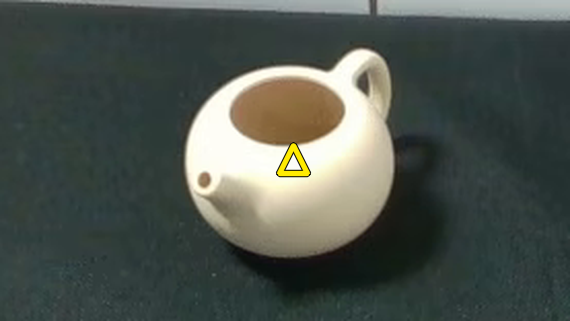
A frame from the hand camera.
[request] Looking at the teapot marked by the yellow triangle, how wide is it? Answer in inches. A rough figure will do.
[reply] 4 inches
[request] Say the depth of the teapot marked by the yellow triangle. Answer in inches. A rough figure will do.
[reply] 18 inches
